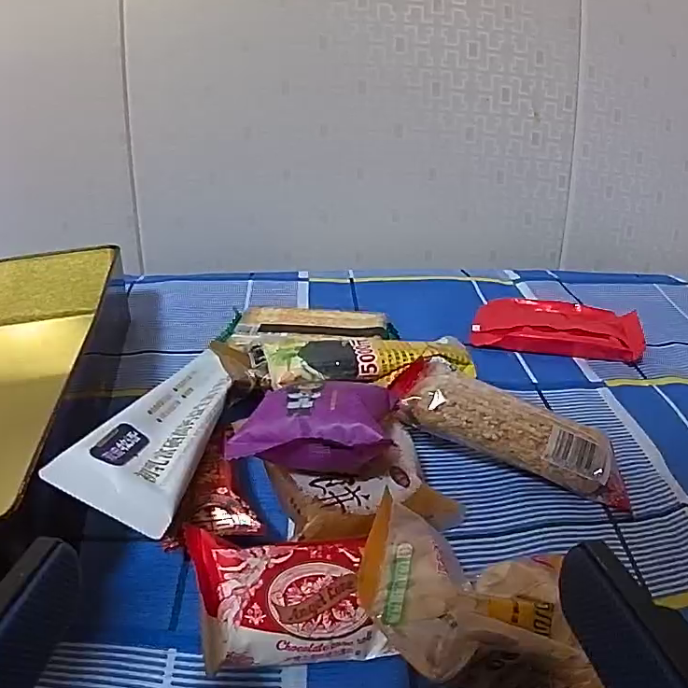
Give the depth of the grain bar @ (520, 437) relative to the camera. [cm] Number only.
22.5
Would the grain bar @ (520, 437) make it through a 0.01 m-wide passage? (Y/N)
N.
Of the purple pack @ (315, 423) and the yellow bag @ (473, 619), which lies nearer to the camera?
yellow bag
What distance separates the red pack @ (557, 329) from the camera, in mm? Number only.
338
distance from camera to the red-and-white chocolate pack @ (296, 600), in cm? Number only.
16.4
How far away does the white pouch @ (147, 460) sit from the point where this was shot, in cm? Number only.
19.4
